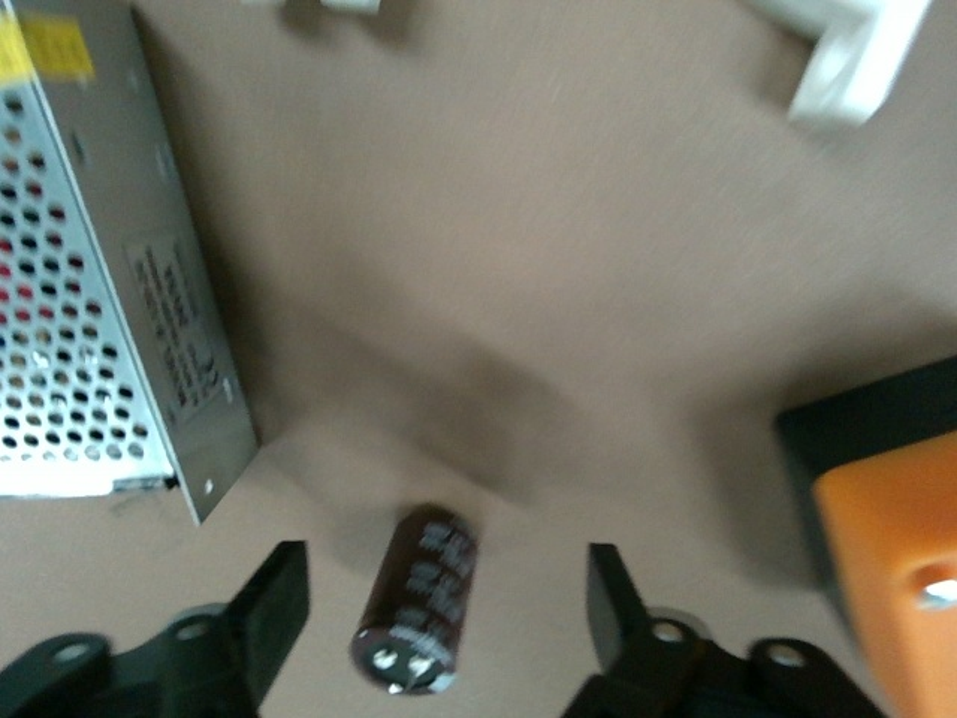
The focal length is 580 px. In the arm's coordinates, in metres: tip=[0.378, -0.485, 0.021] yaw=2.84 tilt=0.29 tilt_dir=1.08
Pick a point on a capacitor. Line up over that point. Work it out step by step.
Capacitor: pixel (407, 639)
Where the gripper would land: (446, 584)
Offset right in the picture: about -0.006 m
Offset up in the picture: about 0.006 m (measured in the arm's xy plane; from this camera angle, the point appears below the landing spot)
Picture right, in the arm's axes = (cos(yaw), sin(yaw)) = (cos(2.84), sin(2.84)) = (-0.955, 0.297)
Picture up, in the arm's axes = (-sin(yaw), cos(yaw)) = (-0.297, -0.955)
Move = offset right * picture right + offset up * picture up = -0.006 * (-0.955, 0.297) + 0.006 * (-0.297, -0.955) = (0.004, -0.008) m
Target = tip + move = (0.378, -0.485) + (0.004, -0.008) = (0.382, -0.493) m
Distance to move = sqrt(0.004^2 + (-0.008)^2) = 0.009 m
Already lined up (within 0.02 m)? 0.009 < 0.02, so yes
